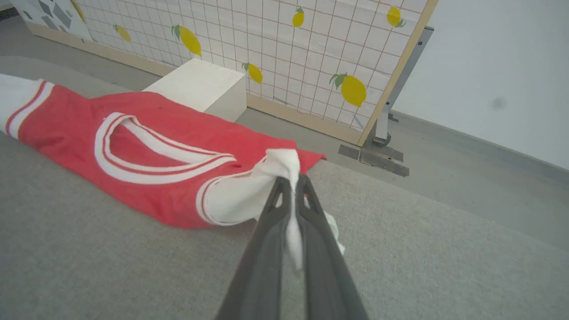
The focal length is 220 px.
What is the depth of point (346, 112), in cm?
73.2
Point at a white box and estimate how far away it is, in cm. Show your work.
Pixel: (200, 85)
Opposite edges: (167, 74), (245, 100)
Size in the image = sqrt((245 - 167)^2 + (100 - 74)^2) = 82 px
Actual size: about 27.5 cm
Depth = focal length * actual size / size in the image = 220 * 27.5 / 82 = 73.8 cm
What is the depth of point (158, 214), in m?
0.193
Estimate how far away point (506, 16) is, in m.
0.548
